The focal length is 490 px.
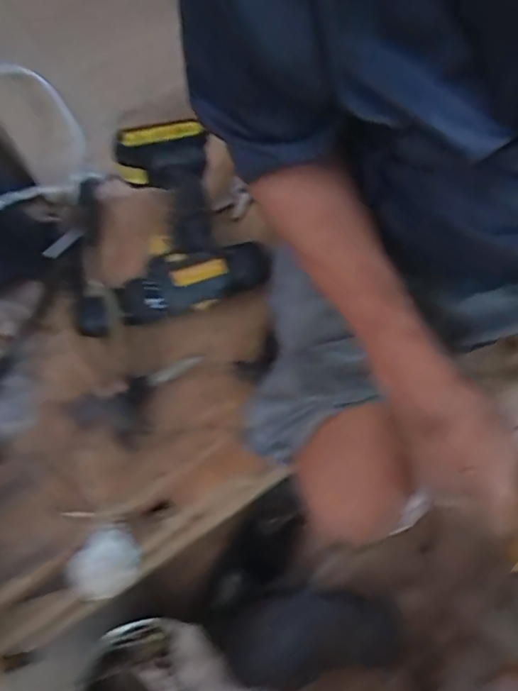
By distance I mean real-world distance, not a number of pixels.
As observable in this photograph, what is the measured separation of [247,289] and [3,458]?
0.297 m

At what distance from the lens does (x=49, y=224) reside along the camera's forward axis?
1.973 feet

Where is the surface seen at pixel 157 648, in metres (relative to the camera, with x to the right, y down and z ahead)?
(-0.131, 0.394, 0.636)

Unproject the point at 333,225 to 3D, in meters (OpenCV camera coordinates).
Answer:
(0.054, -0.086, 0.350)

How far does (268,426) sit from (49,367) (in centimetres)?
23.2

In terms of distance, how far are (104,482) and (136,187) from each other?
1.156 ft

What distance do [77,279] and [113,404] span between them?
0.166 m

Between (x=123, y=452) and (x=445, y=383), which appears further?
(x=123, y=452)

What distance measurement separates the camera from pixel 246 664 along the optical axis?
0.581m

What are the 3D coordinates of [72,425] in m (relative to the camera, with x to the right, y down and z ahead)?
(-0.180, 0.077, 0.472)

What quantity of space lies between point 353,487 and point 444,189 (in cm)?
24.4

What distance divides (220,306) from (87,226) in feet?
0.640

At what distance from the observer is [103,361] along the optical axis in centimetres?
49.4

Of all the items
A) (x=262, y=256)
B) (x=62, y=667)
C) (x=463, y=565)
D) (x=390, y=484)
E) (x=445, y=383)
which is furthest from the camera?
(x=463, y=565)

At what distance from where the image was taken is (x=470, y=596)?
710mm

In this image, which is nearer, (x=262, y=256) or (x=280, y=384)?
(x=280, y=384)

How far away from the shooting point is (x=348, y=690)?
2.119 ft

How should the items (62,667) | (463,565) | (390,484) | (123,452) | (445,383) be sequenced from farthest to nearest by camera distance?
1. (463,565)
2. (62,667)
3. (123,452)
4. (390,484)
5. (445,383)

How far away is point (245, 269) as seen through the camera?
0.535 m

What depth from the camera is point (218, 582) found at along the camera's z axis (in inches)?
26.02

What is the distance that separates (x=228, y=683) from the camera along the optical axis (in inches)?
21.93

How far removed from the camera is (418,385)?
334mm

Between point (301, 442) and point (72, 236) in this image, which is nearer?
point (301, 442)
